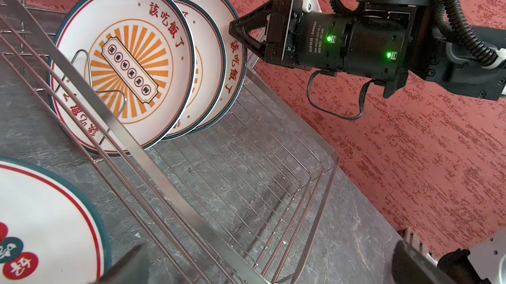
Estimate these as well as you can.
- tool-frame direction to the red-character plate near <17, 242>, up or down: down
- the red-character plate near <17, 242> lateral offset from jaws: 0.19 m to the left
